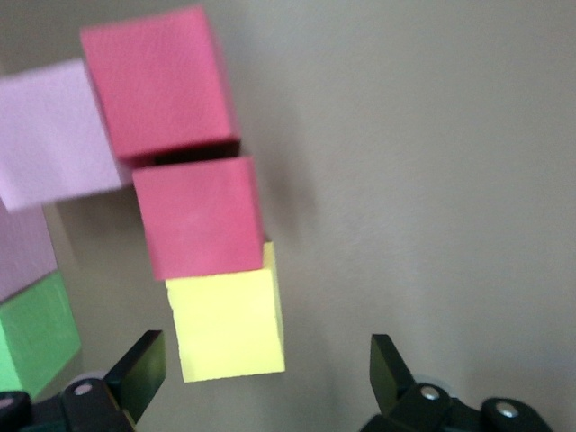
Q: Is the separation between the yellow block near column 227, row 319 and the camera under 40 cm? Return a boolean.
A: true
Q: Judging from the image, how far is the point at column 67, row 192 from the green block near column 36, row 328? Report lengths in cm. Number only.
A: 10.4
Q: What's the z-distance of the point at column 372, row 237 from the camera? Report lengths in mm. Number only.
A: 247
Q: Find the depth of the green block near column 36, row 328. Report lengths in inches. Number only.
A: 8.4
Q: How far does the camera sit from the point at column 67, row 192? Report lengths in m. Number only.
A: 0.170
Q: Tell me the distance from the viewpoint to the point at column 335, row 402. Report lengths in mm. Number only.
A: 274
